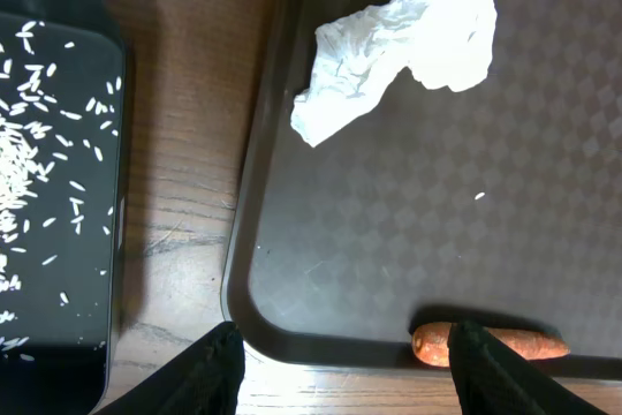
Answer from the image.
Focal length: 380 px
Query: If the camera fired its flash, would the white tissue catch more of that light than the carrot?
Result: Yes.
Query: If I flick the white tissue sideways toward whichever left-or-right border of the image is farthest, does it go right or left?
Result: Left.
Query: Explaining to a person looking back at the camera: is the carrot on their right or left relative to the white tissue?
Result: Left.
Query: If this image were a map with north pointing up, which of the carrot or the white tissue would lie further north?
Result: The white tissue.
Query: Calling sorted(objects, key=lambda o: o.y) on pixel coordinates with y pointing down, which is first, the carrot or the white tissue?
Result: The white tissue.
